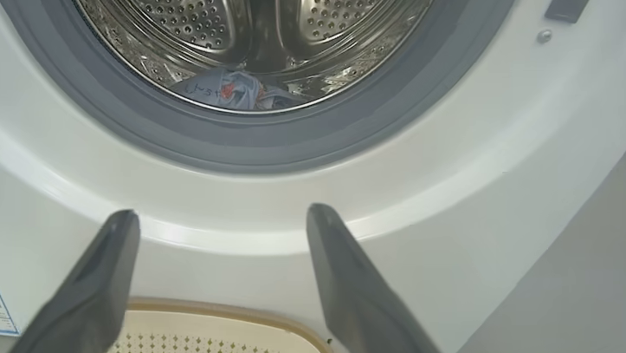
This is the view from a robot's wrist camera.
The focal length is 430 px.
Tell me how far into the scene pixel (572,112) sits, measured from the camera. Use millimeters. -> 309
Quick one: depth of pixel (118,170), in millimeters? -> 314
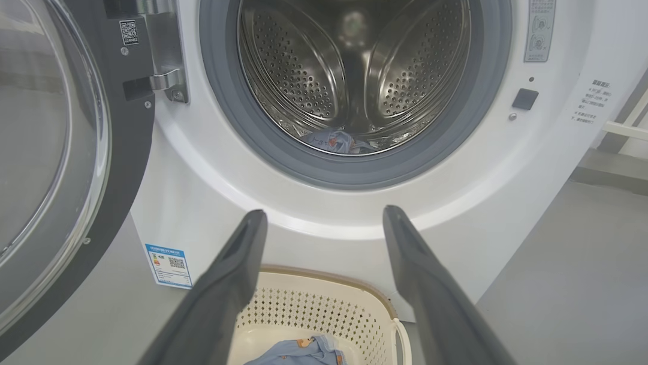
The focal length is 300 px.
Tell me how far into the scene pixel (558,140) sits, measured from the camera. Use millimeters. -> 309
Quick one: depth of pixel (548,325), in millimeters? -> 592
